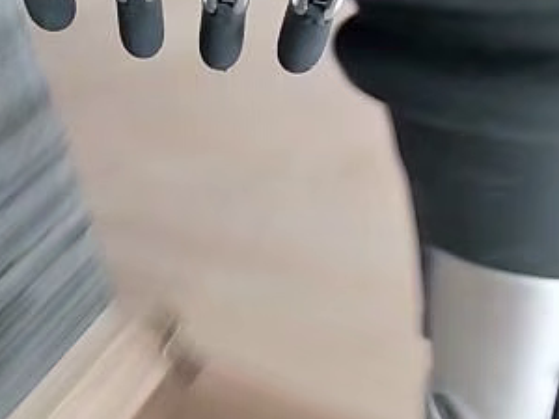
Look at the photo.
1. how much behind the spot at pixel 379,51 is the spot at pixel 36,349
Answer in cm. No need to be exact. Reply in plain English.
From the camera, the spot at pixel 36,349 is more distant than the spot at pixel 379,51 by 64 cm.
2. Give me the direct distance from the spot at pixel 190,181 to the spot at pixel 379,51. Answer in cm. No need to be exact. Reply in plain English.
Taking depth into account, the spot at pixel 190,181 and the spot at pixel 379,51 are 50 cm apart.
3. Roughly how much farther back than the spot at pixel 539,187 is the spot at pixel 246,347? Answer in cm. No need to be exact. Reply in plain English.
Subtracting the depth of the spot at pixel 539,187 from that of the spot at pixel 246,347 gives 59 cm.
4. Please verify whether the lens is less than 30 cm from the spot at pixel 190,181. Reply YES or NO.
NO
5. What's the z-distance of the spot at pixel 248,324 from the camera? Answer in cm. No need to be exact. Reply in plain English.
As far as I can tell, the spot at pixel 248,324 is 63 cm from the camera.
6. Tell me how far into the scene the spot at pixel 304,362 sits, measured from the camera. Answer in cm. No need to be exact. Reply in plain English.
The picture puts the spot at pixel 304,362 at a depth of 60 cm.
